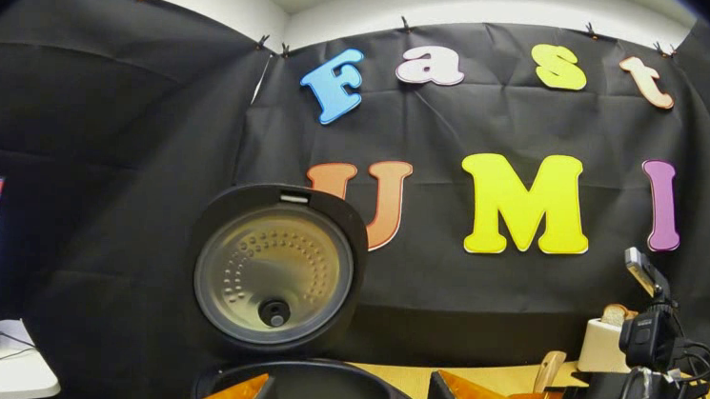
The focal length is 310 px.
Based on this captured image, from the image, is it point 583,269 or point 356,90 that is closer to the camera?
point 583,269

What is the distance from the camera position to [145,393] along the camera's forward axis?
1.772 feet

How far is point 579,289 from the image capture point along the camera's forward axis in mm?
557

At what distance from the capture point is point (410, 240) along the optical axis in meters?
0.735

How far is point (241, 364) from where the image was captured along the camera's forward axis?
28.1cm

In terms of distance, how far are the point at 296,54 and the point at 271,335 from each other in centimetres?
114.7

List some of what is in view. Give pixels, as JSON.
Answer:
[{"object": "small white side table", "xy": [3, 378]}, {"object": "spoon", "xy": [545, 373]}]

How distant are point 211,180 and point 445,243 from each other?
721 mm

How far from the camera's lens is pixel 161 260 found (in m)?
0.723

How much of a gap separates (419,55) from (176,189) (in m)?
0.899

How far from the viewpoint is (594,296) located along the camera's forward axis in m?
0.538

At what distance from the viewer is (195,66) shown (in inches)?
32.87

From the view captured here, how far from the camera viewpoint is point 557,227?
612mm

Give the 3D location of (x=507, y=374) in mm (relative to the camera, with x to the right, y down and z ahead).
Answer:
(363, 446, 527)

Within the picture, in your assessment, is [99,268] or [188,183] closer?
[99,268]

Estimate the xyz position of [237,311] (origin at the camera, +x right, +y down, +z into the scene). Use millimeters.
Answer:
(-137, 142, 308)

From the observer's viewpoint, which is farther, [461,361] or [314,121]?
[314,121]

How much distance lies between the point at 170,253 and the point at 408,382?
744 millimetres
